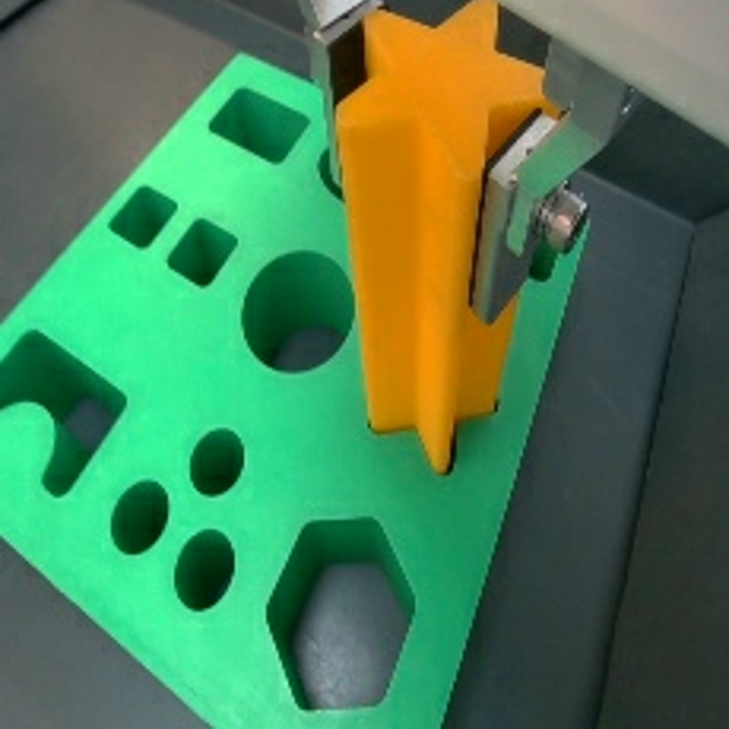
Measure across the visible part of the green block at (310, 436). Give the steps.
Actual size ≈ 22.8 cm
Edge pixels: (50, 270), (488, 550)
Apparent size = √((488 - 50)² + (550 - 270)²) = 520 px
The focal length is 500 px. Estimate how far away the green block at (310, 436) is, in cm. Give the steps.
Depth = focal length · actual size / apparent size = 500 · 22.8 / 520 = 21.9 cm
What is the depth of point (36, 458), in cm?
20.1
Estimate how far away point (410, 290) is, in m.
0.156
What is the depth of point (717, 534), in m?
0.213
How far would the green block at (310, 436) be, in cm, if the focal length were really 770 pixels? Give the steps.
Depth = focal length · actual size / apparent size = 770 · 22.8 / 520 = 33.8 cm
